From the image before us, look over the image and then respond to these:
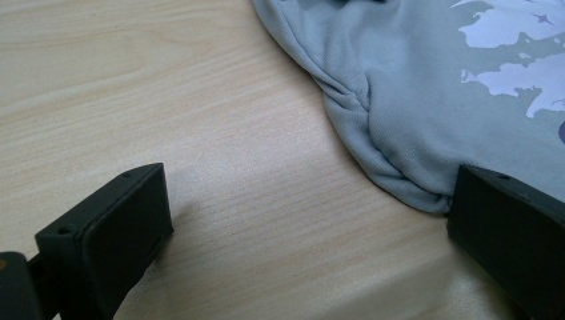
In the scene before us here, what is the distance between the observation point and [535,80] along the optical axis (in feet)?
0.39

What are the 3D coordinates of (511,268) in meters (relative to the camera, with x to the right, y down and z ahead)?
(0.053, 0.025, 0.067)

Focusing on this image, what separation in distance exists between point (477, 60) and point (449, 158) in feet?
0.22

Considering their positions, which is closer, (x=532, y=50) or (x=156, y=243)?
(x=156, y=243)

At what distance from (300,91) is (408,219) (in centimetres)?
6.4

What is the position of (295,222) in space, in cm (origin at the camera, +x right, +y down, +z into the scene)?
(0.4, 2.1, 9.7)

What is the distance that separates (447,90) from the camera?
0.11 metres

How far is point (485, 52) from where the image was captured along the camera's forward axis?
0.13 m

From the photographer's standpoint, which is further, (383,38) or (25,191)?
(383,38)

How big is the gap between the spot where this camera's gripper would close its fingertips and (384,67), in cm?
5.6

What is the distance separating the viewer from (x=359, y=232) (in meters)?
0.10

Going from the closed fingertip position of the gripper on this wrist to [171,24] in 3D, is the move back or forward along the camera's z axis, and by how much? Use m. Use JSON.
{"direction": "forward", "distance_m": 0.026}

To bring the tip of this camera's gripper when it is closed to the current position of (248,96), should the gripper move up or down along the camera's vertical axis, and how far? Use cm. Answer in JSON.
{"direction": "up", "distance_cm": 3.4}

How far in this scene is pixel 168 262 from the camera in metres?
0.09

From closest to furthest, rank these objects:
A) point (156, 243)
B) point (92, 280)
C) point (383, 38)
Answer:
point (92, 280), point (156, 243), point (383, 38)

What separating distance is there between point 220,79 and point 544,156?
119 millimetres

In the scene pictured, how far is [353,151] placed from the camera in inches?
4.07

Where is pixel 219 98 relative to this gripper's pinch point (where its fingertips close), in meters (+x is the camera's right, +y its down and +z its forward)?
(-0.036, -0.033, 0.006)

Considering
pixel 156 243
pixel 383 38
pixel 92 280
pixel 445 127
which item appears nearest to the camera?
pixel 92 280

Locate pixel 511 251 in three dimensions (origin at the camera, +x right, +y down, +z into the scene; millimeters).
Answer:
(53, 21, 66)

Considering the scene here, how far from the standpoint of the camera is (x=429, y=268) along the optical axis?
3.56 inches

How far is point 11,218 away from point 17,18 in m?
0.11

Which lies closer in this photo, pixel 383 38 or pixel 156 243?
pixel 156 243

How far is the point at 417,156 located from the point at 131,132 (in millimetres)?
106

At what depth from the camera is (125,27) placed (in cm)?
13.9

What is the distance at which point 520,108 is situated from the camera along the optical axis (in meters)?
0.11

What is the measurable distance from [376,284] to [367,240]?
0.01 metres
